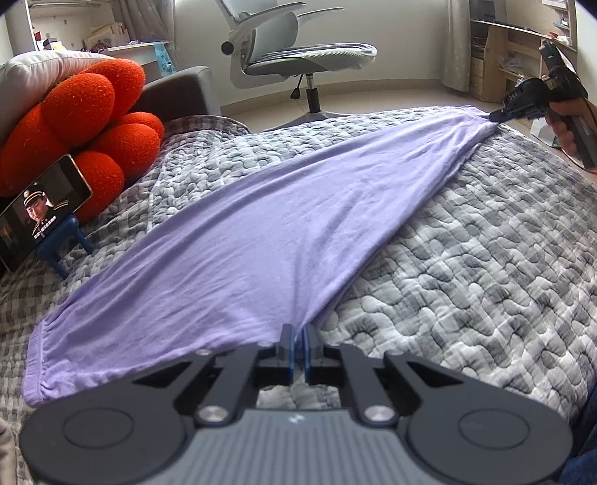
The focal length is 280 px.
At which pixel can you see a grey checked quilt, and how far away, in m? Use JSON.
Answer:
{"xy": [489, 263], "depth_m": 0.187}

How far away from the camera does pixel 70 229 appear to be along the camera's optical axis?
272mm

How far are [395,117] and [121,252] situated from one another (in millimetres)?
455

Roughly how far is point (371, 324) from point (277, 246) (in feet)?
0.311

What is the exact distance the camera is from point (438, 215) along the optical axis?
0.235 m

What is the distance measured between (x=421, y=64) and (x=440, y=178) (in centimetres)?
228.6

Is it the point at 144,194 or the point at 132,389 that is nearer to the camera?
the point at 132,389

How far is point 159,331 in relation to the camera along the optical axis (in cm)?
18.2

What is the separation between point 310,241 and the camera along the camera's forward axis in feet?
0.722

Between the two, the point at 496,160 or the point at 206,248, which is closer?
the point at 206,248

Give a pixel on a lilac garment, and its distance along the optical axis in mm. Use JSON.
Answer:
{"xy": [283, 224], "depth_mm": 241}

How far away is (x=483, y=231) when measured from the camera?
0.694ft

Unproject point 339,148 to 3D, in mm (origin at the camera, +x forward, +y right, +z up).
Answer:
(333, 49, 115)

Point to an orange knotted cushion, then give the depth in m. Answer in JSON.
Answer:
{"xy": [90, 122], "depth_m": 0.320}

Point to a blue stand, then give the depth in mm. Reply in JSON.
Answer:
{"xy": [66, 232], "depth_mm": 269}

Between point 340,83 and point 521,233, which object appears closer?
point 521,233

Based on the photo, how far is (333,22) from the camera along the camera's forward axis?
1.581 metres

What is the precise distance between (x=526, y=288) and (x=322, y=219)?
180mm

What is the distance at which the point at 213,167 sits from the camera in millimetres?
344

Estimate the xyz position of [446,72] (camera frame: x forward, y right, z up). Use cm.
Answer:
(180.6, 121.4, 143.3)

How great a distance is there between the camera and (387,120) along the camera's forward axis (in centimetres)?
41.4
